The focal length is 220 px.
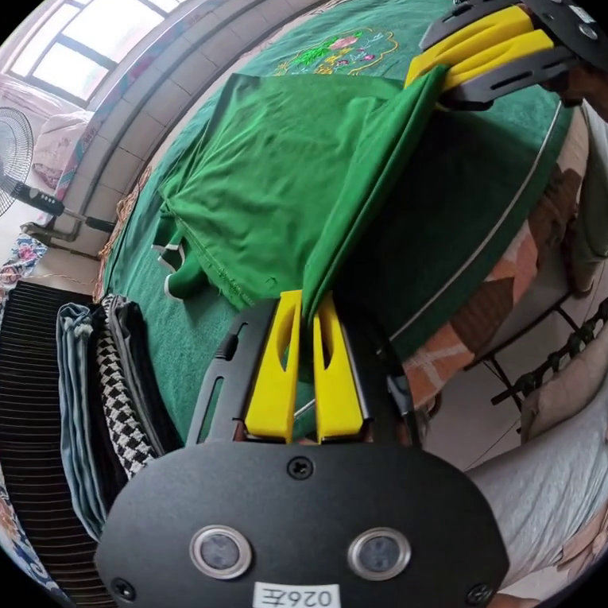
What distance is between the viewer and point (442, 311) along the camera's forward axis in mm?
222

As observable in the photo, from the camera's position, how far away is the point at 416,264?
23.2 centimetres

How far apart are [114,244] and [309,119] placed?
1.040m

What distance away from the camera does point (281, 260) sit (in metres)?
0.324

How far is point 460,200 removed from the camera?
0.212 metres

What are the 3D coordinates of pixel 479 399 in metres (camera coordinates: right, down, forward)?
(0.631, 0.350, 0.616)

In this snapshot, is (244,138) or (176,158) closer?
(244,138)

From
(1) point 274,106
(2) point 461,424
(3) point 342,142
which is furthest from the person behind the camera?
(2) point 461,424

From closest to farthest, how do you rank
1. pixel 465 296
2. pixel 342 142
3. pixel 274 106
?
1. pixel 465 296
2. pixel 342 142
3. pixel 274 106

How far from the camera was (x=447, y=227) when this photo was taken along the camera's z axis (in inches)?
8.62

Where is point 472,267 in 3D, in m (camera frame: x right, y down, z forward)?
(0.189, -0.040, 0.207)

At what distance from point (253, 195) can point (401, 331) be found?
13.16 inches

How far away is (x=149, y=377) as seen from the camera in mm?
474

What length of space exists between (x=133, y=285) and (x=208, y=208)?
0.471 m

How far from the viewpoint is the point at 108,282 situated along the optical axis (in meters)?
0.771

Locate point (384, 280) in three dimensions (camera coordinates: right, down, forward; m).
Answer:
(0.092, -0.027, 0.247)

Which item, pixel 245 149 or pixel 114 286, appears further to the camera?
pixel 114 286

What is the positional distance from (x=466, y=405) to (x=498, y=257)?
707mm

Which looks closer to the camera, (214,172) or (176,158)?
(214,172)

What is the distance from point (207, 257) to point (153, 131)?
1764mm

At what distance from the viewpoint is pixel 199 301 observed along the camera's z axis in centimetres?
43.1

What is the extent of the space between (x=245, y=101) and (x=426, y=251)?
2.146ft

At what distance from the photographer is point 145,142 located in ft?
3.944
